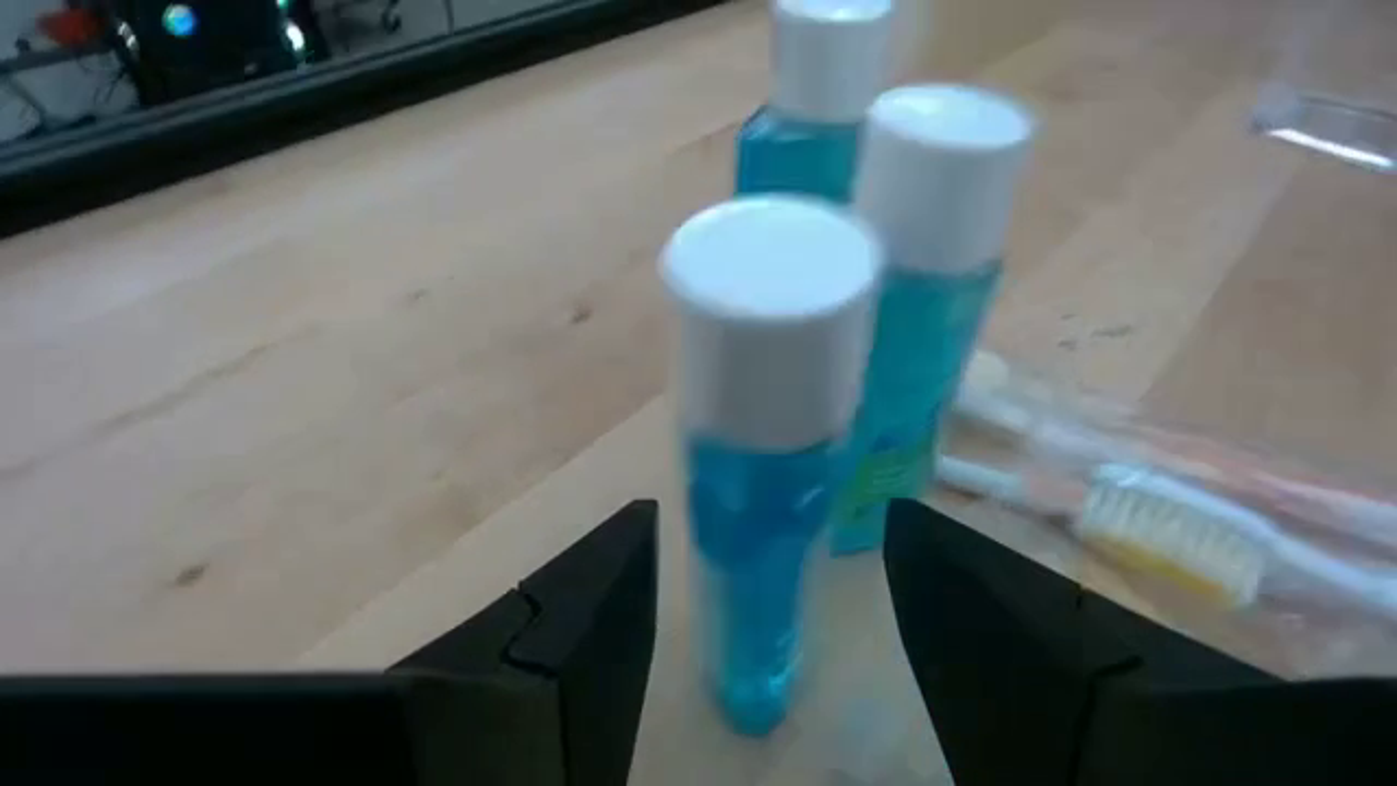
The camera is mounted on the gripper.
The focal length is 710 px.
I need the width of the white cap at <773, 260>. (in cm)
Roughly 1.8 cm.

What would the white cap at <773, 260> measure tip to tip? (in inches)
Roughly 1.0 in.

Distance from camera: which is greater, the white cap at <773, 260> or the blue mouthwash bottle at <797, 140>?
The blue mouthwash bottle.

